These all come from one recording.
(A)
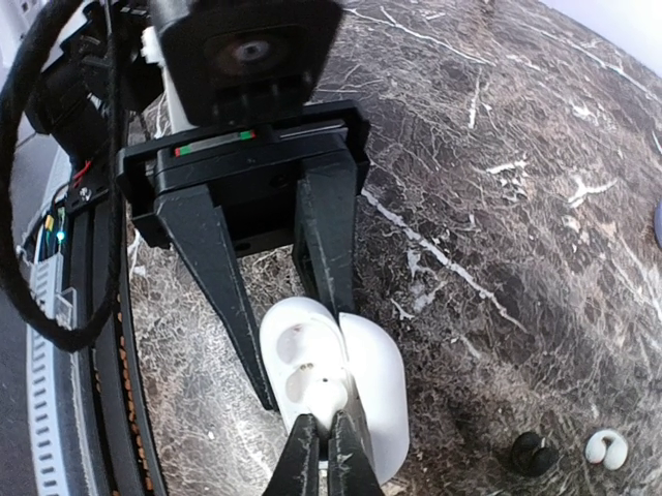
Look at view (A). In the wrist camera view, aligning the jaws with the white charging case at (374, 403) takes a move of 14 mm to the right and 11 mm up.
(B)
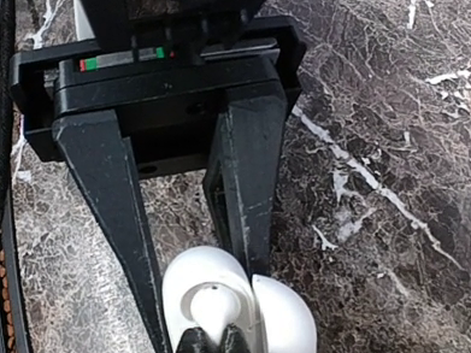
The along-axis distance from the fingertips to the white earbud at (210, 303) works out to 6 mm.
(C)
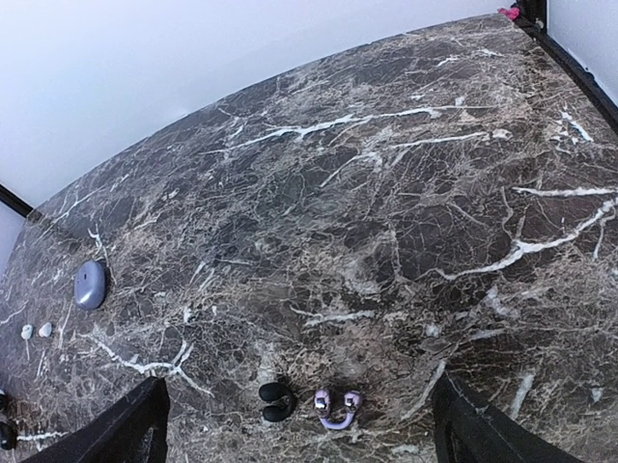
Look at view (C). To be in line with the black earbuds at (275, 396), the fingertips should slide 16 mm to the left.
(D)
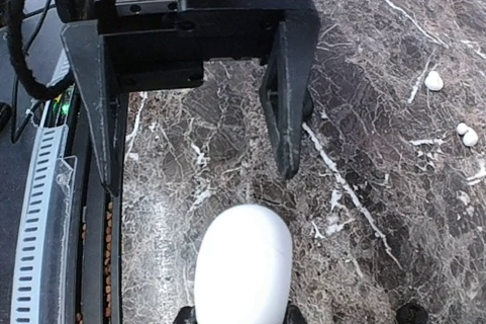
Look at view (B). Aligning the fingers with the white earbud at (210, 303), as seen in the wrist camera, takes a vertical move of 10 mm up.
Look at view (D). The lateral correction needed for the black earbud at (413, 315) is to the right.
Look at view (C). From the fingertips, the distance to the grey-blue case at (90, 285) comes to 328 mm.
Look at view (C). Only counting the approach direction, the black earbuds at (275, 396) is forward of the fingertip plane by 65 mm.
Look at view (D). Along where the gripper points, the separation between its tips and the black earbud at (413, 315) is 87 mm.
